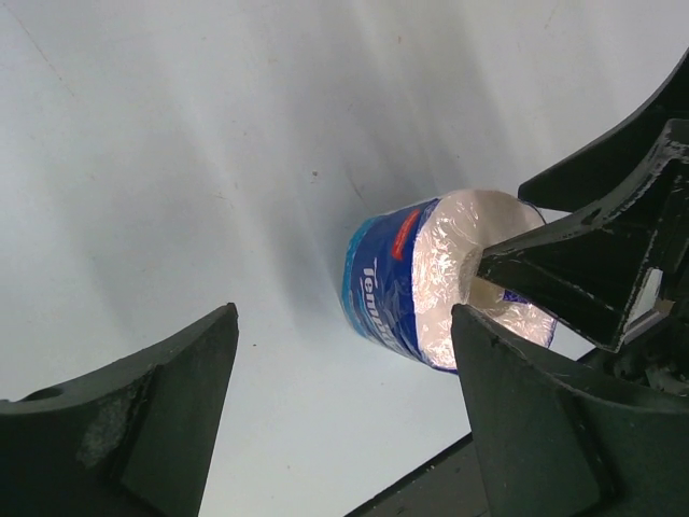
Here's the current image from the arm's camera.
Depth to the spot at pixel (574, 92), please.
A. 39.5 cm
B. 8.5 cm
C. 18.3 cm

A

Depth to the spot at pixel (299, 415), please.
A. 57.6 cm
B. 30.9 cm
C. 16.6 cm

B

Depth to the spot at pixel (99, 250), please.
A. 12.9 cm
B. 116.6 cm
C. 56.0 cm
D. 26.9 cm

D

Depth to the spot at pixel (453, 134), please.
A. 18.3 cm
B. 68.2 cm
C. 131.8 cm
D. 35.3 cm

D

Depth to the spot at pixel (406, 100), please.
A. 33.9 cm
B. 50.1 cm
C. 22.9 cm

A

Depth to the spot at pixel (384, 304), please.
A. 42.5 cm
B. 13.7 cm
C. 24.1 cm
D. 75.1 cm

C

